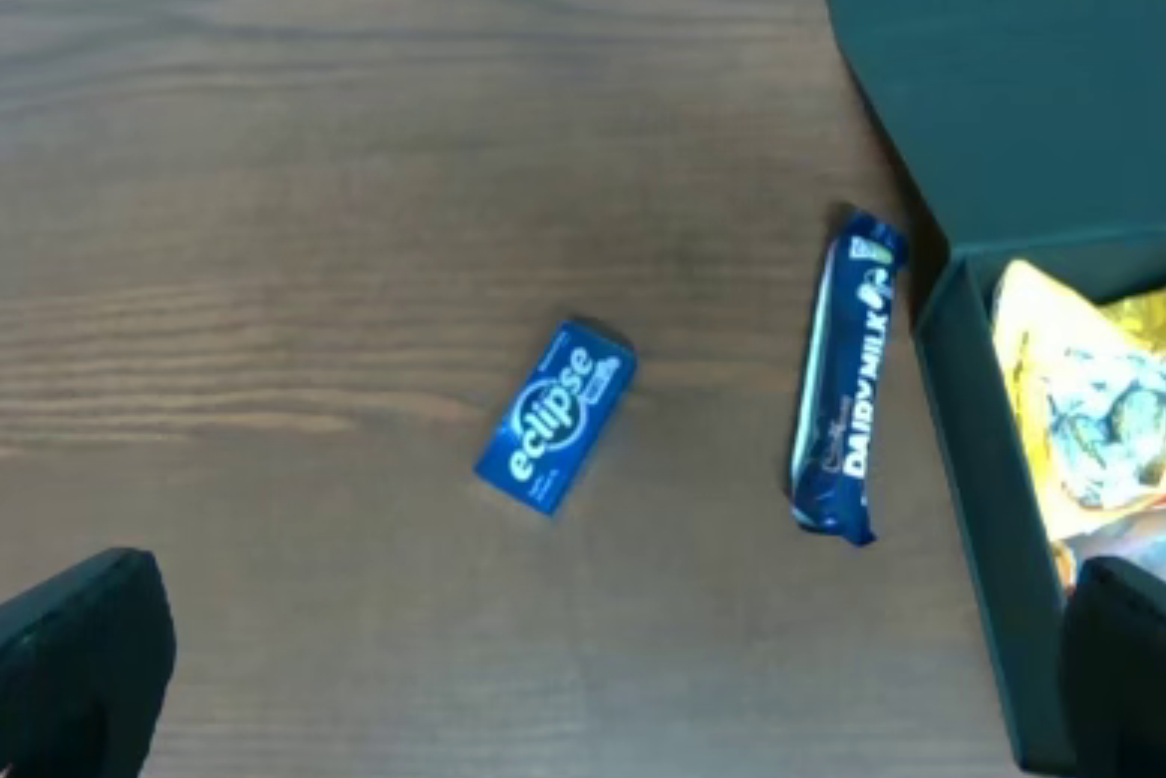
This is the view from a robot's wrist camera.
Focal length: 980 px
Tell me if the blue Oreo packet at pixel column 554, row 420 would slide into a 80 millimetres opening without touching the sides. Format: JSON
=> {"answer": true}
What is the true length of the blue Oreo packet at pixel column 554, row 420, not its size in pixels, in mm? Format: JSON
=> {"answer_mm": 79}
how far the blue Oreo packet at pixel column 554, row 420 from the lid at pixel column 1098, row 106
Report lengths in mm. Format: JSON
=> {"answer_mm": 284}
